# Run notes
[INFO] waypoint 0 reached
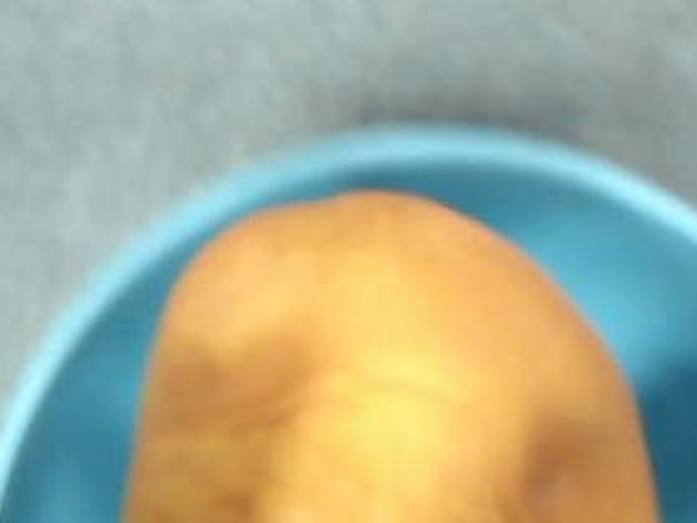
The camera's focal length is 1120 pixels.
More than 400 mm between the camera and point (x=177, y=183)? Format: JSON {"estimate": false}
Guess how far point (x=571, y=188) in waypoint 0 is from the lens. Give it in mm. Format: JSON {"estimate_mm": 146}
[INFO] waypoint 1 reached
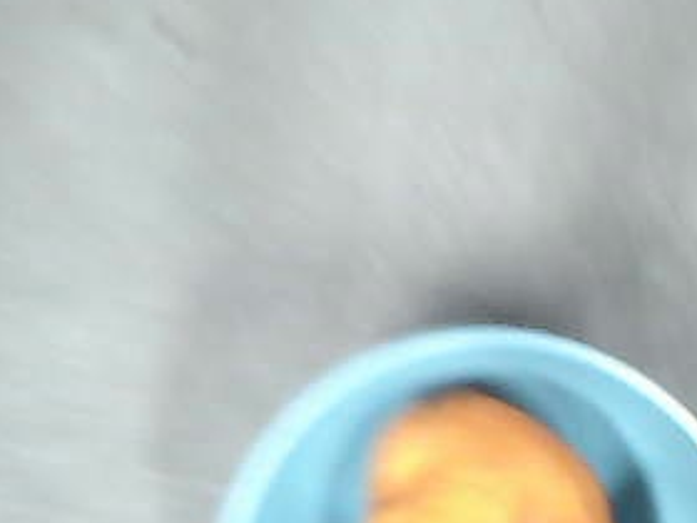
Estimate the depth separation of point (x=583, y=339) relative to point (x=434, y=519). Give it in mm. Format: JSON {"estimate_mm": 58}
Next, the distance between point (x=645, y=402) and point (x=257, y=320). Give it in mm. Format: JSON {"estimate_mm": 115}
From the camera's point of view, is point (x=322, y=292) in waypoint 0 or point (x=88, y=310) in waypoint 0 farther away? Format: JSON {"estimate": "point (x=88, y=310) in waypoint 0"}
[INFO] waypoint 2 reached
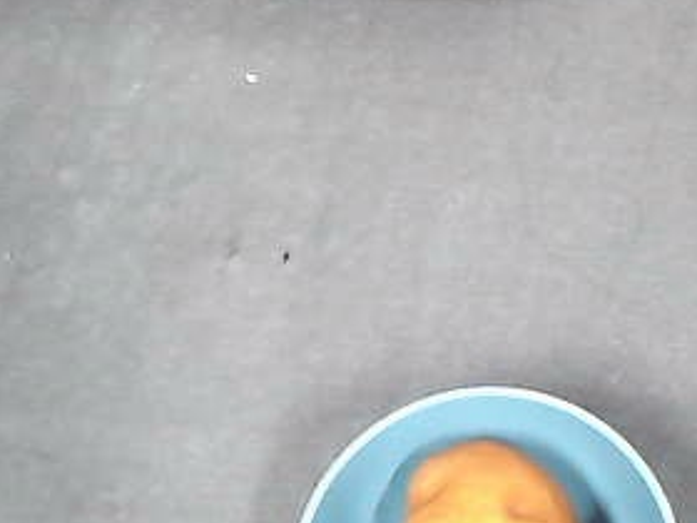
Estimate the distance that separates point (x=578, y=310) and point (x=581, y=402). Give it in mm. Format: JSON {"estimate_mm": 38}
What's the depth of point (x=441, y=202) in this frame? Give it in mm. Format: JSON {"estimate_mm": 461}
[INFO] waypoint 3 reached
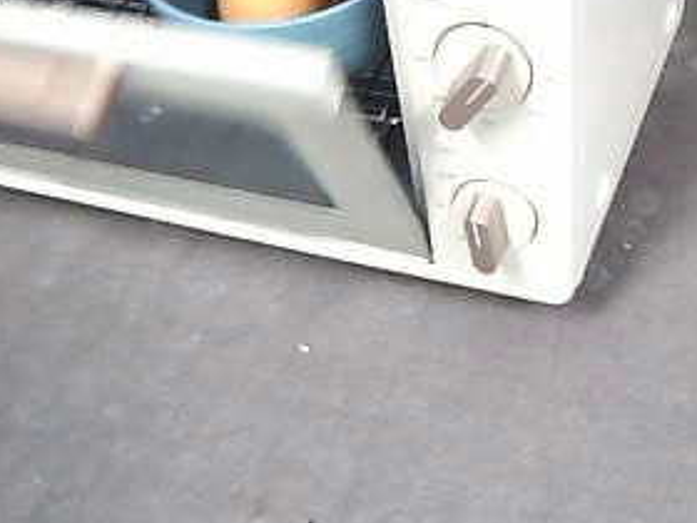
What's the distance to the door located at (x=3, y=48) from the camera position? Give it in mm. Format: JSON {"estimate_mm": 418}
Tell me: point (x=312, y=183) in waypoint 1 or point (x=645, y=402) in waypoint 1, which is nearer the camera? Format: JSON {"estimate": "point (x=645, y=402) in waypoint 1"}
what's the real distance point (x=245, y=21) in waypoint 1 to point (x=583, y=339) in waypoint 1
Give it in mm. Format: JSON {"estimate_mm": 129}
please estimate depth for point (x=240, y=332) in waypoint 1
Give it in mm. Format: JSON {"estimate_mm": 312}
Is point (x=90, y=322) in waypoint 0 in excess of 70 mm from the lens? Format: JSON {"estimate": true}
